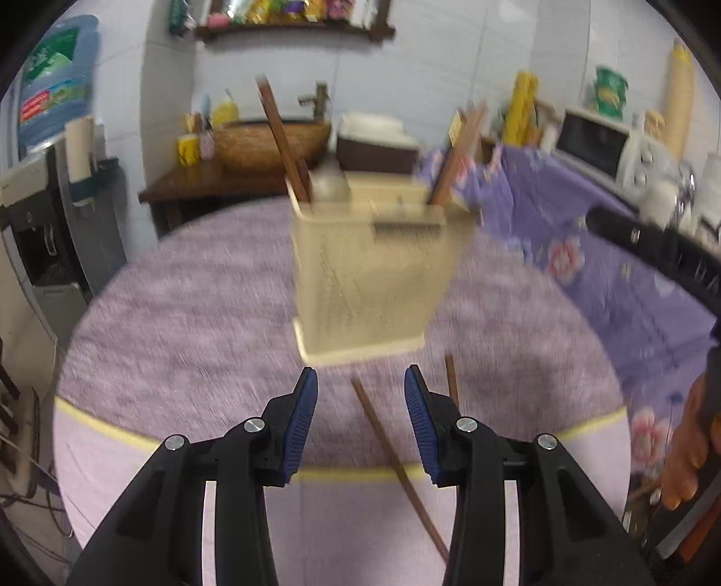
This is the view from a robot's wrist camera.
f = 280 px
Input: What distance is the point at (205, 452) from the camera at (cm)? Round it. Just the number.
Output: 7
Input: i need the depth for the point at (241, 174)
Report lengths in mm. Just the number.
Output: 690
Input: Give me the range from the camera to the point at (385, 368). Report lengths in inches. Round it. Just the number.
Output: 11
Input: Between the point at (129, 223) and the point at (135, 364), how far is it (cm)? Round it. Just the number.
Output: 80
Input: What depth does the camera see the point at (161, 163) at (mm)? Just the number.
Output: 667
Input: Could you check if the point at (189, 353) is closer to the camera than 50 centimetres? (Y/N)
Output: Y
